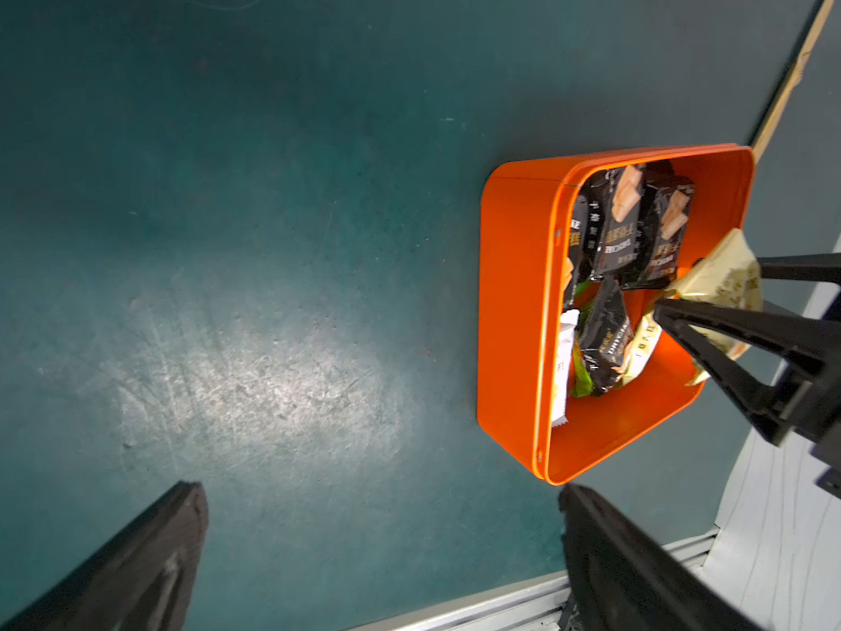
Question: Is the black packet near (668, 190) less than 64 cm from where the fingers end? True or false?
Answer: True

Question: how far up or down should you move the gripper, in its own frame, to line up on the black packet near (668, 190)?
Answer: Up 3.7 cm

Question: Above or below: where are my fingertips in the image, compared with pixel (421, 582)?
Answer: Above

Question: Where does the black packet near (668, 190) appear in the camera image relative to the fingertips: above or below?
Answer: Above

